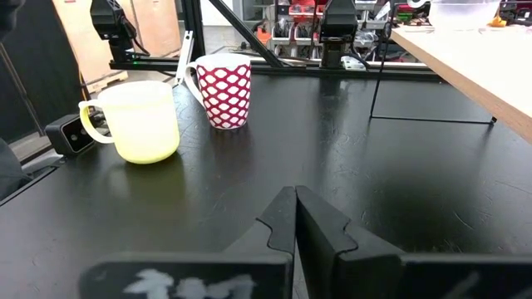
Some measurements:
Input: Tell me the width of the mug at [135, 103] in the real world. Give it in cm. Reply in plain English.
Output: The real-world width of the mug at [135, 103] is close to 12.4 centimeters.
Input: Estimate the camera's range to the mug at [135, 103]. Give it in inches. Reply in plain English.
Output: From the lens, the mug at [135, 103] is about 12.3 inches away.
